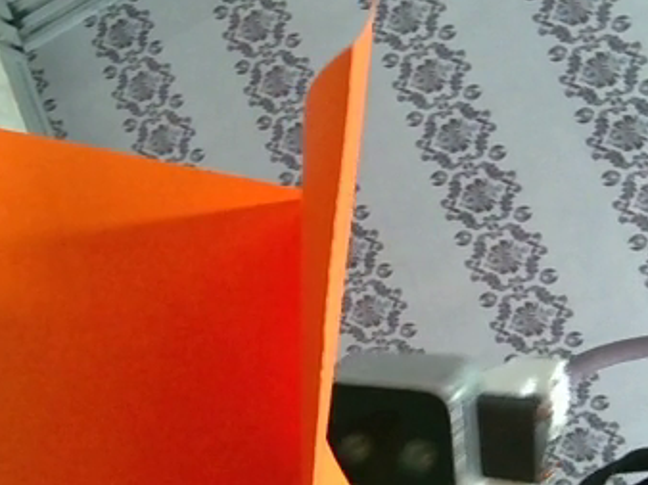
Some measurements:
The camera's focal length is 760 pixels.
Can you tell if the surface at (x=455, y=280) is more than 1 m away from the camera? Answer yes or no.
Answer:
No
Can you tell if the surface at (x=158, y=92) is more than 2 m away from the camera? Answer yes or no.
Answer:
No
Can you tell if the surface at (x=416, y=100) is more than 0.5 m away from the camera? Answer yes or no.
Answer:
Yes
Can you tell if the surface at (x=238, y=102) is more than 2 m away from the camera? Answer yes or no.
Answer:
No
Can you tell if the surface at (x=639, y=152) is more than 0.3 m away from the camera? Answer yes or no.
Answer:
Yes
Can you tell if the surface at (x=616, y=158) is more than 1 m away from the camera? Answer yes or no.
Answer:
No
